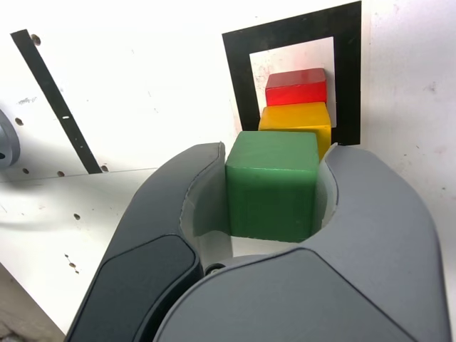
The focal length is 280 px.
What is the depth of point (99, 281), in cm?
6.6
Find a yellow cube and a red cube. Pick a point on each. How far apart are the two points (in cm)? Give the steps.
Yellow cube: at (298, 122), depth ≈ 16.1 cm
Red cube: at (296, 86), depth ≈ 18.1 cm
Difference across the image ≈ 2.7 cm
Depth difference = 18.1 − 16.1 = 2.0 cm
Total distance = √(difference across the image² + depth difference²) = √(2.7² + 2.0²) = 3.4 cm
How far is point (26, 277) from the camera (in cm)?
48.8
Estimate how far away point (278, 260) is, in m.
0.061
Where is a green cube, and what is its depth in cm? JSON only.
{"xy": [272, 185], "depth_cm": 11.5}
